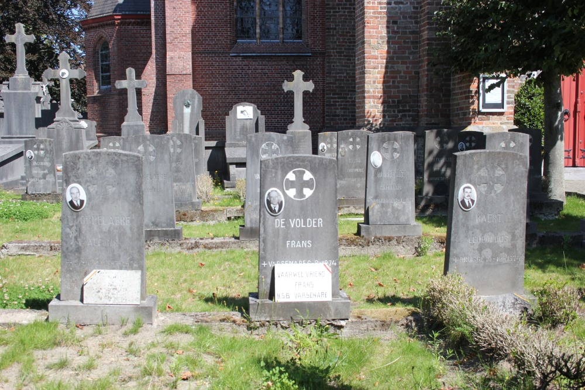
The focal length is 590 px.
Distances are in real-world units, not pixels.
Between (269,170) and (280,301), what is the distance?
3.51 ft

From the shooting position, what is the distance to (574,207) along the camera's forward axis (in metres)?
10.8

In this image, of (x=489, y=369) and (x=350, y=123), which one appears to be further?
(x=350, y=123)

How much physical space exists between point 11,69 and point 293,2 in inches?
605

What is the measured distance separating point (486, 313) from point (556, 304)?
0.71m

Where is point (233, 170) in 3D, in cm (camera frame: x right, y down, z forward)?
(-156, -65, 1562)

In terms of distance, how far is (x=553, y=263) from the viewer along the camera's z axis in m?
7.02

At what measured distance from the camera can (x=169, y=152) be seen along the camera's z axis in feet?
26.9

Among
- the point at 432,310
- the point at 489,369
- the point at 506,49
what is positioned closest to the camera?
the point at 489,369

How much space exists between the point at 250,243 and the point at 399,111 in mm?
8741

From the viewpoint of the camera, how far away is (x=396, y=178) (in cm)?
809

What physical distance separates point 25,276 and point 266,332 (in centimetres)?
323

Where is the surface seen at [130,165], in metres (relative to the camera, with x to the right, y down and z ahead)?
(-1.29, -0.24, 4.68)

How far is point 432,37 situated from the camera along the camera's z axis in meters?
14.7

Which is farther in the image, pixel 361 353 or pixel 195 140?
pixel 195 140

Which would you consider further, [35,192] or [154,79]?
[154,79]

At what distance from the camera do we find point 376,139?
798 centimetres

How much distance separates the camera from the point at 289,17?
70.4ft

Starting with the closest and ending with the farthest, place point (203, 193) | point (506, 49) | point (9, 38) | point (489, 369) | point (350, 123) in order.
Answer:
1. point (489, 369)
2. point (506, 49)
3. point (203, 193)
4. point (9, 38)
5. point (350, 123)

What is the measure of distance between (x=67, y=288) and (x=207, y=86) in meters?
16.9

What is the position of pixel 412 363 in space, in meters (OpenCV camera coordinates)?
(0.82, 1.15, 4.02)

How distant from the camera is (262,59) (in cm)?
2095

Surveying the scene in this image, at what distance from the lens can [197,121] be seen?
59.4ft
